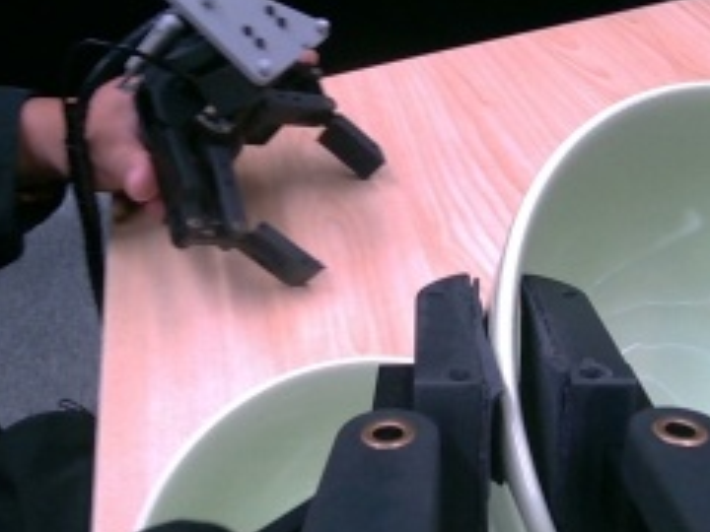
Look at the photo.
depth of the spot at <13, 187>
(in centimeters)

Around 38.2 centimeters.

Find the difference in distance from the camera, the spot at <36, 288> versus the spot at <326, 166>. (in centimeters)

Looks like 96.4 centimeters.

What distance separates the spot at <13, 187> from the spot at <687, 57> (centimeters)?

It comes to 45.5 centimeters.

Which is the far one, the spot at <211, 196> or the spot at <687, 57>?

The spot at <687, 57> is farther.

